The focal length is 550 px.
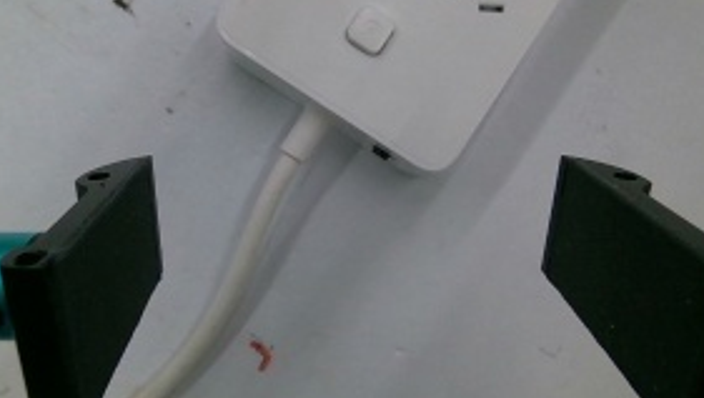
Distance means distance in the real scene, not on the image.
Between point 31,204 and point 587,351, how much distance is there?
20.5 cm

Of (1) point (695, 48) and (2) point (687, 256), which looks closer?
(2) point (687, 256)

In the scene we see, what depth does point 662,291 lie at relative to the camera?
84mm

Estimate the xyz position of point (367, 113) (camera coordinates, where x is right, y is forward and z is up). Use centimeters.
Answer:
(0.4, 16.5, 2.6)

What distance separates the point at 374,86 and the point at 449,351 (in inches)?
3.83

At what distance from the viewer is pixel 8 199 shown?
0.185 metres

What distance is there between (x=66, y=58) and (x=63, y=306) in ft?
0.487

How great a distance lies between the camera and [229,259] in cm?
19.1

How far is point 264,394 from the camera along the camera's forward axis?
0.192 metres

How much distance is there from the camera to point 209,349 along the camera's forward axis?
7.48 inches

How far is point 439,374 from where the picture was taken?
0.196 meters

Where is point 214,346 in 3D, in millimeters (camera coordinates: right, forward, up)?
(-49, 190, -52)

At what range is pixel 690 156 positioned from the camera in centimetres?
20.3

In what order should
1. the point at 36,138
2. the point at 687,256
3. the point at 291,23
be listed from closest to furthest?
the point at 687,256, the point at 291,23, the point at 36,138

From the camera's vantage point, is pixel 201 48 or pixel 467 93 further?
pixel 201 48

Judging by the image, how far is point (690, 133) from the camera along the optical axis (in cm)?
20.3

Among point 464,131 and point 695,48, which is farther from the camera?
point 695,48

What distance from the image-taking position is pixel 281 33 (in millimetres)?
163

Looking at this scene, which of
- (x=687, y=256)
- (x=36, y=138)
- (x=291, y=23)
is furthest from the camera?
(x=36, y=138)

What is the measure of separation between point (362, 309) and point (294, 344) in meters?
0.027

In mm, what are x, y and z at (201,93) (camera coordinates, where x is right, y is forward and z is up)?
(-54, 190, 38)

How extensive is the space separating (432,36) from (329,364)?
116 mm

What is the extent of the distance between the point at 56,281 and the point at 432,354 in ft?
0.493
